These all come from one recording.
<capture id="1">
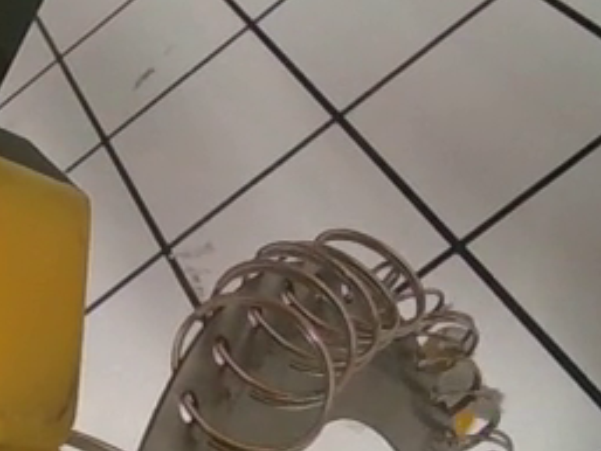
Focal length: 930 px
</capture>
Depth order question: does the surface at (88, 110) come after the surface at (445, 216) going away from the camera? yep
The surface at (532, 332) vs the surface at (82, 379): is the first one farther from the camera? nope
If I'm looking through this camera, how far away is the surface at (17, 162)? The depth is 11.2 centimeters.
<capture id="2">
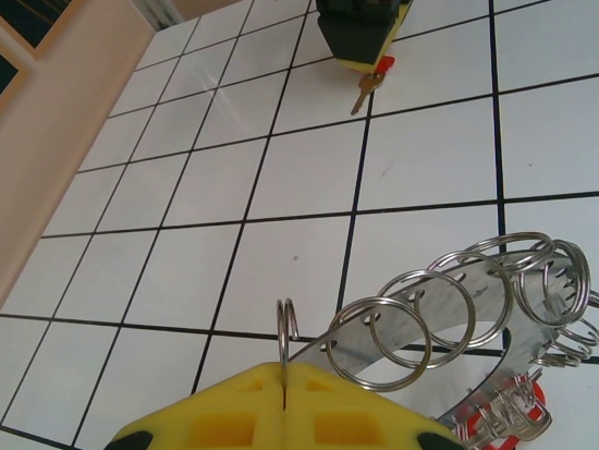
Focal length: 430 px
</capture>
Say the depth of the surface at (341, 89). Close to 41.5 centimeters.
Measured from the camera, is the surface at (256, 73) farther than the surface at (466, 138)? yep
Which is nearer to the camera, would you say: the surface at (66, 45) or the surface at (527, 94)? It looks like the surface at (527, 94) is nearer.
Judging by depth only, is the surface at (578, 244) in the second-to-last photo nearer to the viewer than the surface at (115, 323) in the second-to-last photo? yep
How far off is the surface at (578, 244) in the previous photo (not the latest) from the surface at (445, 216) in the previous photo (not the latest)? That's roughly 5.4 centimeters.
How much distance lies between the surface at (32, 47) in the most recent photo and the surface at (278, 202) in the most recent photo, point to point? Roughly 44.3 centimeters in a straight line.
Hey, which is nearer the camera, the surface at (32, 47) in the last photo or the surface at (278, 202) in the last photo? The surface at (278, 202) in the last photo is closest.
